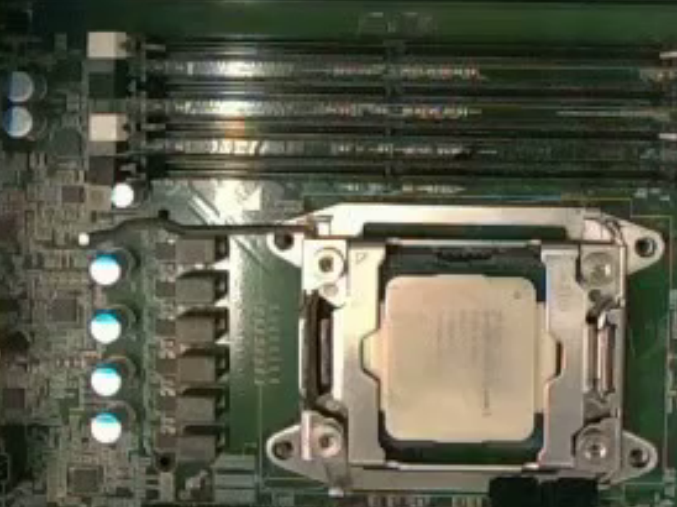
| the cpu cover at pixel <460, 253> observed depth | 0.252 metres |
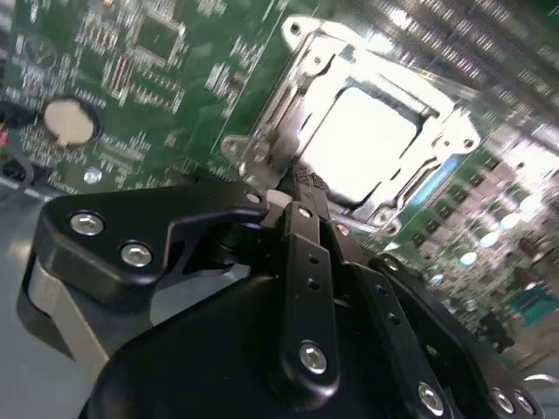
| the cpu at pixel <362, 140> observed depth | 0.151 metres |
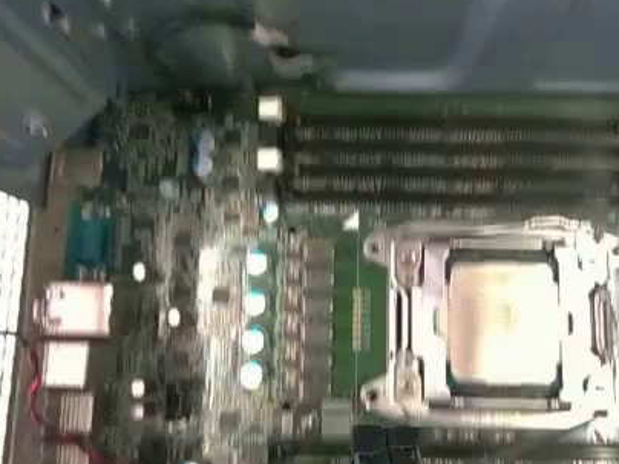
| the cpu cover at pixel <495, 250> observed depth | 0.228 metres |
